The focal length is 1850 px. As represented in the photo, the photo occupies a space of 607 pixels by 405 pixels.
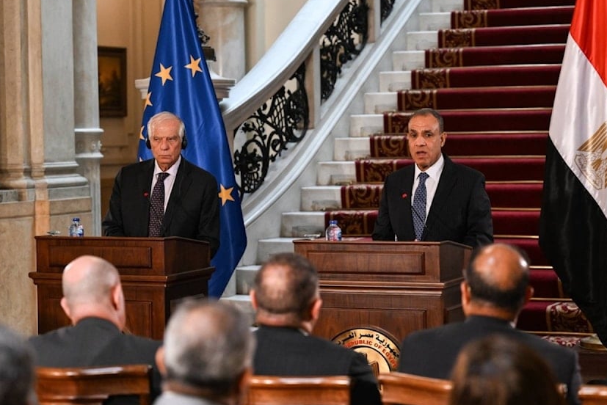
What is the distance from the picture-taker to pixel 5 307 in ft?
34.1

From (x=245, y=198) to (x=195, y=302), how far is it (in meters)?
8.76

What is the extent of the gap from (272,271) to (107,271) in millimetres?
604

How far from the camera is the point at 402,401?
5.05 m

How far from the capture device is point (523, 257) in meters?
5.34

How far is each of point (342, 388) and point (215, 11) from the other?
14.3 meters

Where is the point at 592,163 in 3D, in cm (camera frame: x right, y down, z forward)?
(152, -21, 974)

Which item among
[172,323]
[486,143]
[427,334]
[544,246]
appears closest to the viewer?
[172,323]

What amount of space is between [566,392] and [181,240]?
130 inches

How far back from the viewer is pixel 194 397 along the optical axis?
3.54 m

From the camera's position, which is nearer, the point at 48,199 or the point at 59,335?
the point at 59,335

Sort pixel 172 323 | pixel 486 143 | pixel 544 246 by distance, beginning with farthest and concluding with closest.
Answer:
1. pixel 486 143
2. pixel 544 246
3. pixel 172 323

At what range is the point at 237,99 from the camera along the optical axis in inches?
482

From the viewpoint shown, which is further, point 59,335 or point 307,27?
point 307,27

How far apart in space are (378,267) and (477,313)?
2.51 metres

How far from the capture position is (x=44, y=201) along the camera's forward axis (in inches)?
427

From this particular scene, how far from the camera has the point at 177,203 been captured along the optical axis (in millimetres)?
8826

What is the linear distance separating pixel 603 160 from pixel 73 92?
11.2 ft

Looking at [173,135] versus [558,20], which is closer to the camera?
[173,135]

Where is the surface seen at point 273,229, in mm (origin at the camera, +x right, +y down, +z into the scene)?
(-205, 183, 12645)

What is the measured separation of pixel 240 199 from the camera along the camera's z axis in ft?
38.8

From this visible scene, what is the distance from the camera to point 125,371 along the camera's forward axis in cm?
527

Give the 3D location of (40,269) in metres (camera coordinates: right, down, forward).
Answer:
(-1.18, 0.30, 8.30)
